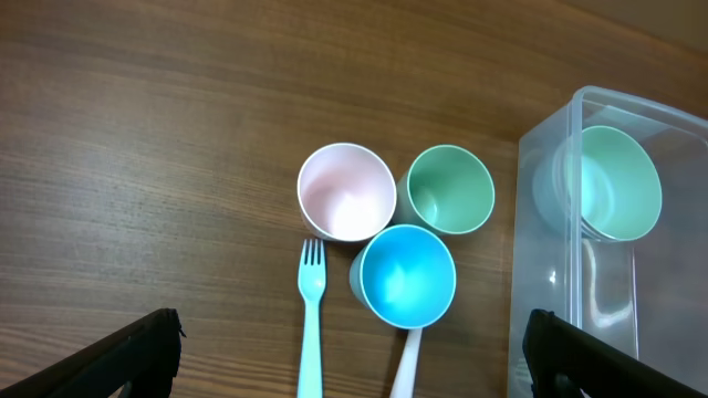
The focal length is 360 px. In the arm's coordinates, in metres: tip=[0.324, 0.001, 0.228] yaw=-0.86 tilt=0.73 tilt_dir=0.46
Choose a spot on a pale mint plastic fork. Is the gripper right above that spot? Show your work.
Pale mint plastic fork: pixel (313, 272)
Spot straight below the gripper: (296, 301)
Offset right in the picture ~ 0.014 m
Offset up in the picture ~ 0.026 m
Picture right, in the arm's axes = (cos(yaw), sin(yaw)) = (cos(-0.86), sin(-0.86)) = (0.652, -0.758)
Picture up, in the arm's axes = (-sin(yaw), cos(yaw)) = (0.758, 0.652)
Move = offset right * picture right + offset up * picture up = 0.014 * (0.652, -0.758) + 0.026 * (0.758, 0.652) = (0.029, 0.006) m
New position = tip + move = (0.324, 0.001) + (0.029, 0.006) = (0.353, 0.007) m
Length of the move = sqrt(0.029**2 + 0.006**2) = 0.030 m
Lined up (within 0.02 m)? 0.030 >= 0.02, so no
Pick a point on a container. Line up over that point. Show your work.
Container: pixel (625, 287)
Spot straight below the gripper: (296, 301)
Offset right in the picture ~ 0.375 m
Offset up in the picture ~ 0.015 m
Picture right, in the arm's axes = (cos(yaw), sin(yaw)) = (cos(-0.86), sin(-0.86)) = (0.652, -0.758)
Picture up, in the arm's axes = (-sin(yaw), cos(yaw)) = (0.758, 0.652)
Move = offset right * picture right + offset up * picture up = 0.375 * (0.652, -0.758) + 0.015 * (0.758, 0.652) = (0.256, -0.274) m
New position = tip + move = (0.324, 0.001) + (0.256, -0.274) = (0.580, -0.273) m
Length of the move = sqrt(0.256**2 + (-0.274)**2) = 0.375 m
Lined up to begin with (within 0.02 m)? 0.375 >= 0.02, so no
